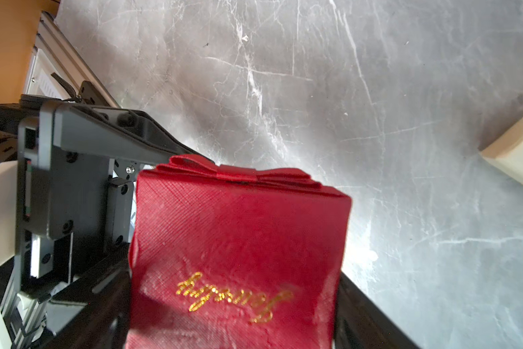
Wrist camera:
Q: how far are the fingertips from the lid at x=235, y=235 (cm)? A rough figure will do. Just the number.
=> 2
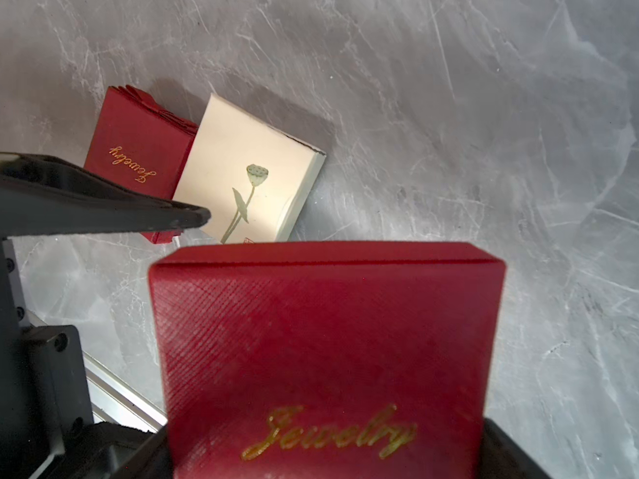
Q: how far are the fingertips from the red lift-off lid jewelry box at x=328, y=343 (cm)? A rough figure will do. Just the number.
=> 4
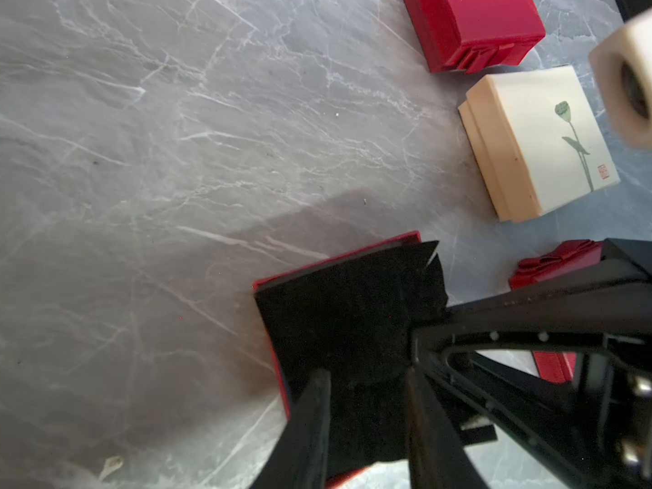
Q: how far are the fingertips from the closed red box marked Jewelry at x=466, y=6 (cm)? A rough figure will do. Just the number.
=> 21
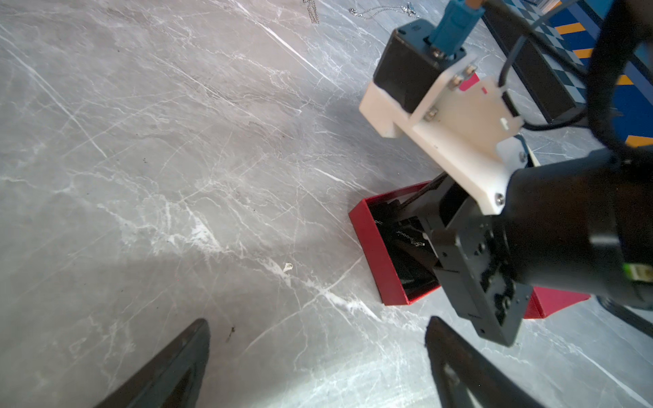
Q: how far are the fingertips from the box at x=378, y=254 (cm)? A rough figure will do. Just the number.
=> 10
